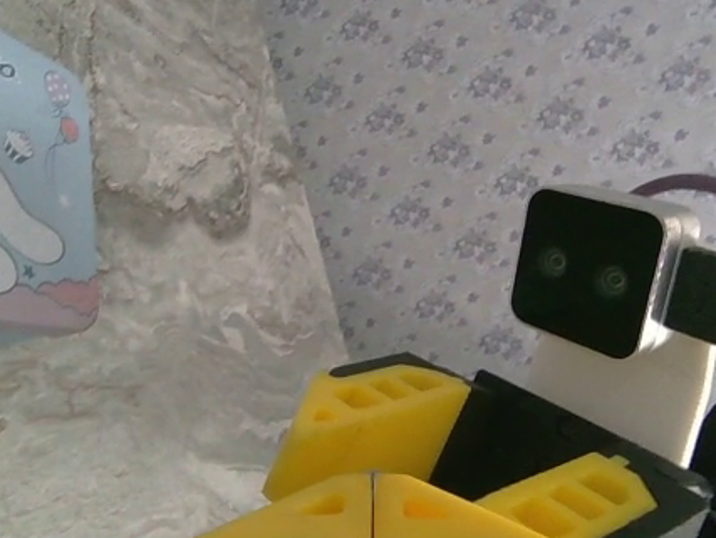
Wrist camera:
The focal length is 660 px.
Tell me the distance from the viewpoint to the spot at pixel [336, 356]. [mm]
755 millimeters.
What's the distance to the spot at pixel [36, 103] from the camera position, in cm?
29.9 centimeters.
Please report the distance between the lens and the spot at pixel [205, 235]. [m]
0.559 meters.
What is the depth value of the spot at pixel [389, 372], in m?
0.163 meters.
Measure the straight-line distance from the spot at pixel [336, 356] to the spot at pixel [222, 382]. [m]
0.245 meters.
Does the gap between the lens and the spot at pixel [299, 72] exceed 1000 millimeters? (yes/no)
No.
